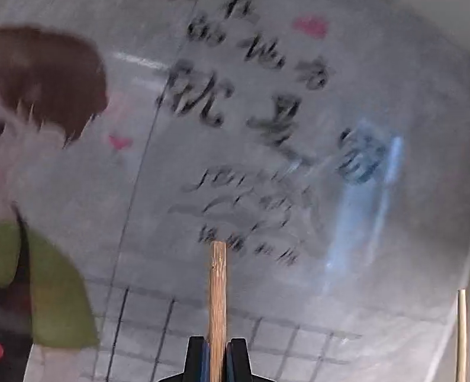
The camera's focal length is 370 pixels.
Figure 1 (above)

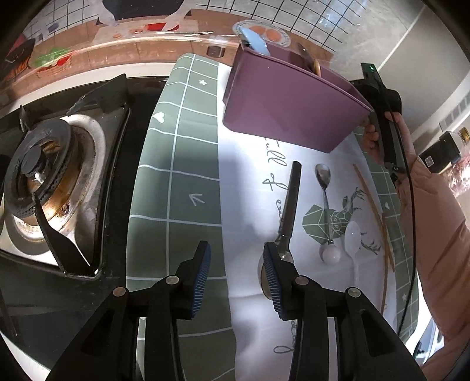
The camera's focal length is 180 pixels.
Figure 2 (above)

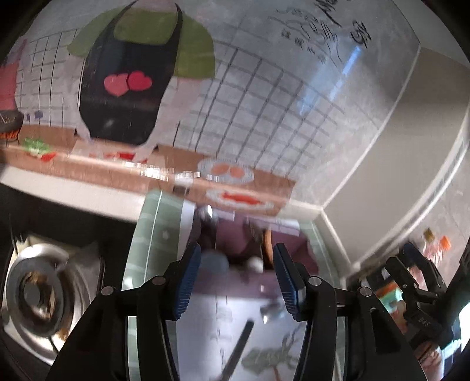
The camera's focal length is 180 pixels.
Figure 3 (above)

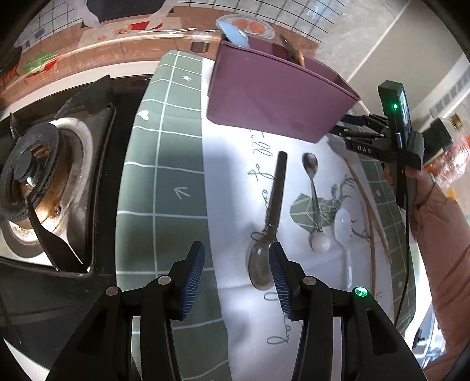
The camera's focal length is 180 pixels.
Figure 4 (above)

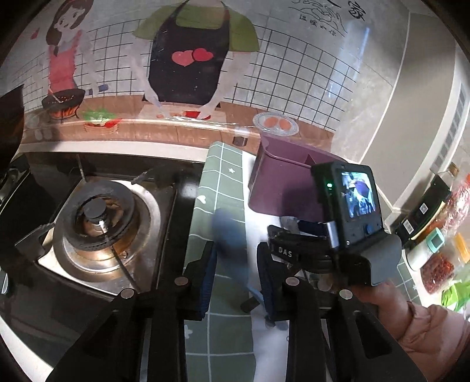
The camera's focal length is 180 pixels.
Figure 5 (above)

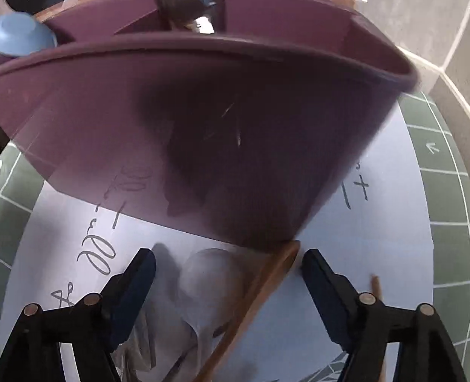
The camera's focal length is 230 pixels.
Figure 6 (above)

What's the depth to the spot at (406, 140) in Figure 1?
Its depth is about 36.1 cm.

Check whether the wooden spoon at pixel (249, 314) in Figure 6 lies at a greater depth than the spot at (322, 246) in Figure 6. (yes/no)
no

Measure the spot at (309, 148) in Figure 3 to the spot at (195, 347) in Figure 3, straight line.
approx 40.6 cm

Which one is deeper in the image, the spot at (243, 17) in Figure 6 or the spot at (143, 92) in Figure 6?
It's the spot at (243, 17) in Figure 6.

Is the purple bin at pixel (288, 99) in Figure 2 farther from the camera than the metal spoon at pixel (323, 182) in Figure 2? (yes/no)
no

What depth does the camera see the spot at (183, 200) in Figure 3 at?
It's about 36.2 cm away.

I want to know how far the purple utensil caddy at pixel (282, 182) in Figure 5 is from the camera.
Roughly 25.6 cm.

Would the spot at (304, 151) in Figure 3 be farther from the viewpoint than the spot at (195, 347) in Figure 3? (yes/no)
yes

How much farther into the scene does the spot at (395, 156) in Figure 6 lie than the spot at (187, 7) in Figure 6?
Close to 7.6 cm.

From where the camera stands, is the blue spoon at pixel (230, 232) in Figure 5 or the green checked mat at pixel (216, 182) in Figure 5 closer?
The nearer one is the blue spoon.

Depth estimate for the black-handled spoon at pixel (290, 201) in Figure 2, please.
About 19.5 cm from the camera.

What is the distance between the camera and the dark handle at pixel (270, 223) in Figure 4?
The dark handle at pixel (270, 223) in Figure 4 sits about 18.0 cm away.

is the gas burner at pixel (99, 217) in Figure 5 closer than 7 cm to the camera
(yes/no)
no

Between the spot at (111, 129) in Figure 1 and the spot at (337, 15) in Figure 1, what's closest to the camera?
The spot at (111, 129) in Figure 1 is in front.

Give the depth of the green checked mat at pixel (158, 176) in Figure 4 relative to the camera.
The depth is 15.4 cm.

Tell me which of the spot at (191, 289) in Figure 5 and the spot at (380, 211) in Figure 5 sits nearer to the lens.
The spot at (191, 289) in Figure 5 is closer.

